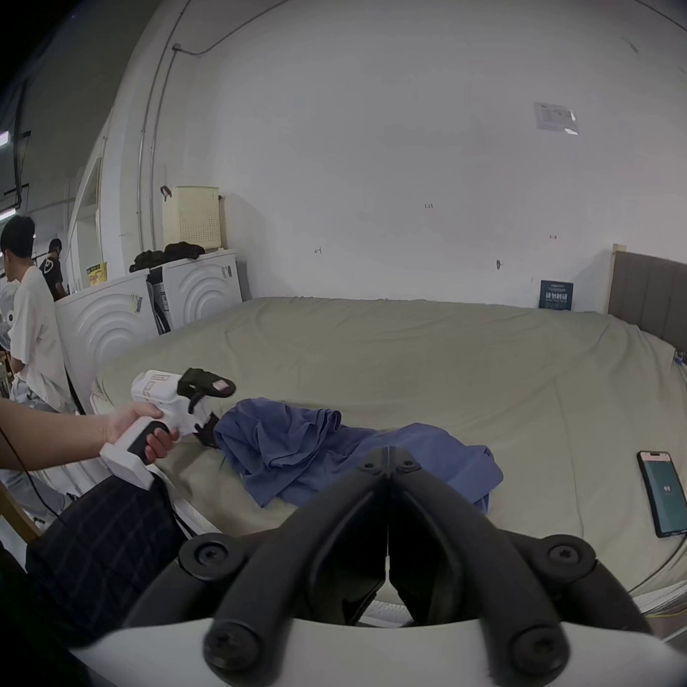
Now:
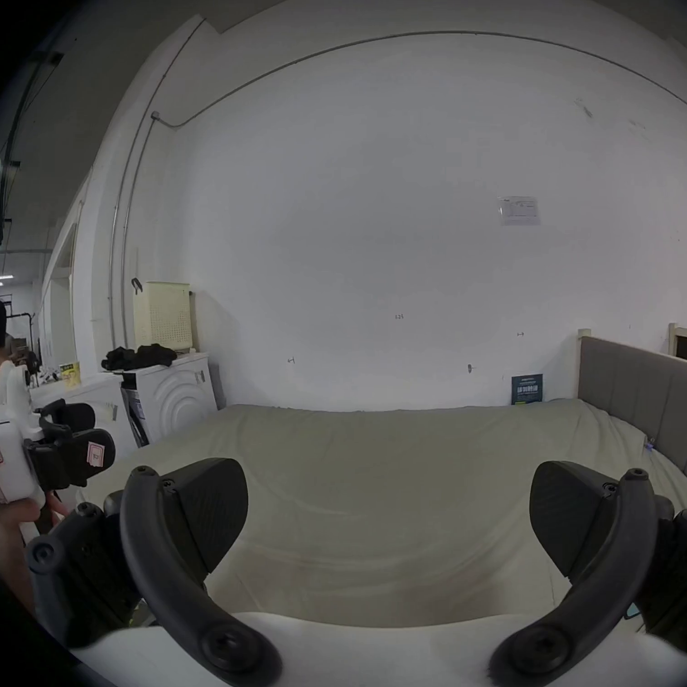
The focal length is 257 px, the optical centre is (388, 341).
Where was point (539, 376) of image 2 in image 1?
[570, 285]
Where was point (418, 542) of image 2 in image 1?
[422, 395]
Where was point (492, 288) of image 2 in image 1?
[525, 187]
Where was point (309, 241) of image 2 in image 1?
[340, 136]
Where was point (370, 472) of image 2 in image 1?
[383, 338]
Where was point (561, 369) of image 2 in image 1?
[593, 282]
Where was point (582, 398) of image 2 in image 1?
[613, 313]
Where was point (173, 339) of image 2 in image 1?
[201, 239]
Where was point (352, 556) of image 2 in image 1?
[347, 402]
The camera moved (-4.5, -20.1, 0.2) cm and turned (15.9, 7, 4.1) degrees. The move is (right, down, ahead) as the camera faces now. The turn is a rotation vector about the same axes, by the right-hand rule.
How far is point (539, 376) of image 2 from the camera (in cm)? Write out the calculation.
Same point in image 1: (570, 285)
Lens distortion: too large to triangulate
Depth by eye ≈ 118.5 cm
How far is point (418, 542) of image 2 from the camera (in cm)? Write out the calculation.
Same point in image 1: (422, 395)
Lens distortion: too large to triangulate
Depth by eye ≈ 44.2 cm
